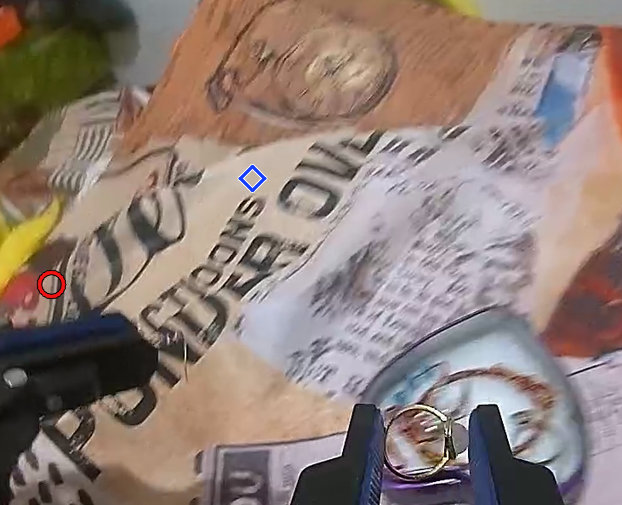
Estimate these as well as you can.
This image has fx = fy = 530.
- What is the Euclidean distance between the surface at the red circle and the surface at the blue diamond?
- 17.3cm.
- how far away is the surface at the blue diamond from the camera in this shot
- 36.8cm.
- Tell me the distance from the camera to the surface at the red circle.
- 36.5cm.
